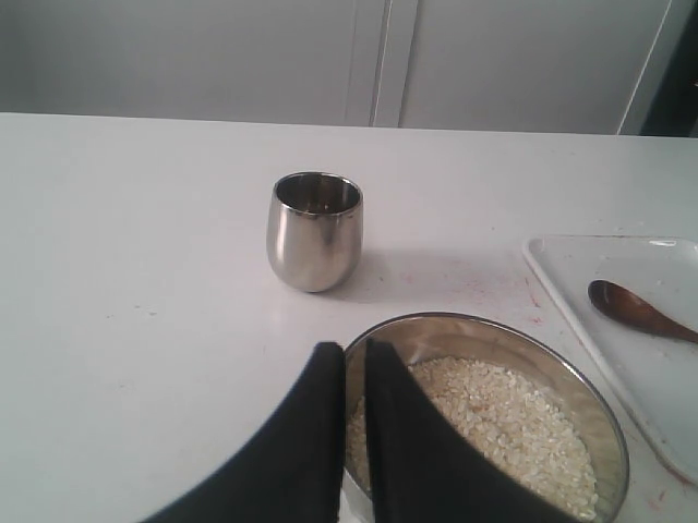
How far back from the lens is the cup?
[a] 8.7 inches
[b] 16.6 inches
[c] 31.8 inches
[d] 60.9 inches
[b] 16.6 inches
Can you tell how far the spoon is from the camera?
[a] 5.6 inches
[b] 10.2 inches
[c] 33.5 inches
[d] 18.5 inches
[d] 18.5 inches
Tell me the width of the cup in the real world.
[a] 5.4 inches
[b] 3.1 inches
[b] 3.1 inches
